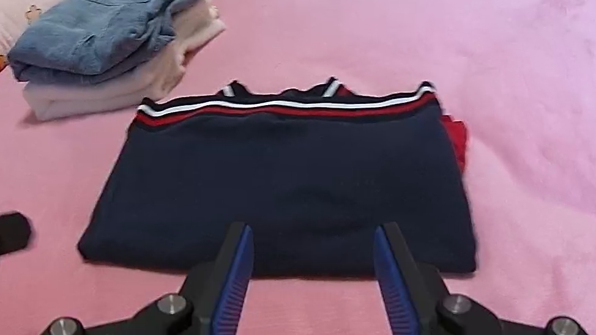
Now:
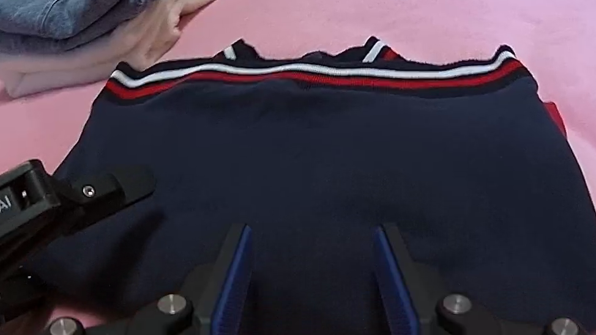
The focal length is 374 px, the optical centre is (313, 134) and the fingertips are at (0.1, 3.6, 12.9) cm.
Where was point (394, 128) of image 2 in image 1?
[336, 145]
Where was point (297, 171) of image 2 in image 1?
[273, 174]
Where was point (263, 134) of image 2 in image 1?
[251, 150]
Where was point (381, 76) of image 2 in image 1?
[335, 107]
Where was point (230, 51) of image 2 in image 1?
[228, 90]
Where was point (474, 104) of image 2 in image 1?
[398, 126]
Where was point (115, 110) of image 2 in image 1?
[144, 135]
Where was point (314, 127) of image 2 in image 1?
[284, 146]
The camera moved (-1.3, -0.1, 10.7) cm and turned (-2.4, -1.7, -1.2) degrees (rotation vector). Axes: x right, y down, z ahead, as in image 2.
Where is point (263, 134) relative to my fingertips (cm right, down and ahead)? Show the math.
In image 1: (251, 150)
Lens distortion: small
Without the rotation = (251, 150) rotated by (2.4, 1.7, 1.2) degrees = (262, 133)
Parallax in x = 262 − 263 = -1 px, too small to triangulate
Estimated depth ≈ 20.8 cm
Right of the camera = (x − centre x) × depth / focal length = (263 − 313) × 20.8 / 374 = -2.8 cm
Down from the camera = (y − centre y) × depth / focal length = (134 − 134) × 20.8 / 374 = 0.0 cm
Offset = (right, down, depth) − fingertips = (-2.8, 0.0, 20.8) − (0.1, 3.6, 12.9) = (-2.9, -3.6, 7.9) cm
Is that point where the fingertips would close? no
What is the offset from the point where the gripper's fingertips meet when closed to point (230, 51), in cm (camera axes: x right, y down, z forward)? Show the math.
In image 1: (228, 90)
Lens distortion: small
Without the rotation = (228, 90) rotated by (2.4, 1.7, 1.2) degrees = (240, 73)
Parallax in y = 73 − 51 = 22 px
Pixels from centre = 73 − 134 = -61 px
Depth = (focal length × move down − pixels from centre × move ahead) / parallax = (374 × (-0.1) − (-61) × 10.7) / 22 = (-37.4 − (-652.7)) / 22 = 615.3 / 22 = 28.0 cm
Right of the camera ≈ -6.4 cm
Down from the camera ≈ -6.4 cm
Offset = (right, down, depth) − fingertips = (-6.4, -6.4, 28.0) − (0.1, 3.6, 12.9) = (-6.5, -10.0, 15.1) cm
Is that point where the fingertips would close? no
